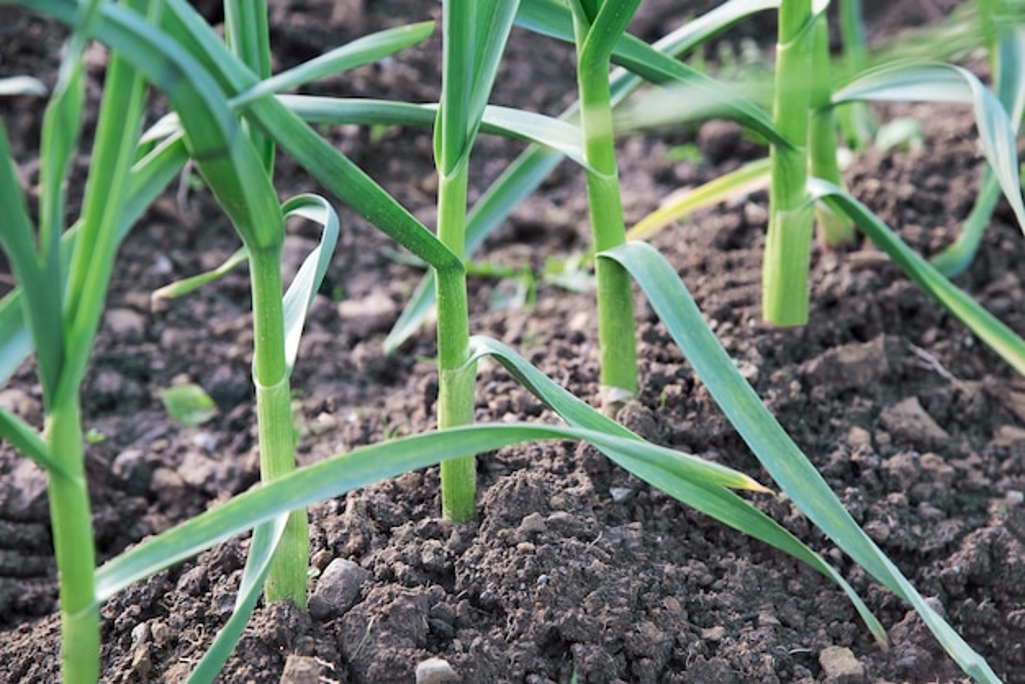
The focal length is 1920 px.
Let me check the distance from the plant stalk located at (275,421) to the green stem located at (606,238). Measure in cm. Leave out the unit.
17
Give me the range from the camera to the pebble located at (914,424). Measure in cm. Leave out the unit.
81
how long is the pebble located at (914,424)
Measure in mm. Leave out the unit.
31
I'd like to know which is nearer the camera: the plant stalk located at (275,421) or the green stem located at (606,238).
plant stalk
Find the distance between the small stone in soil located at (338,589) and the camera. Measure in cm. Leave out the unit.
68
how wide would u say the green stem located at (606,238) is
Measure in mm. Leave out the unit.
13
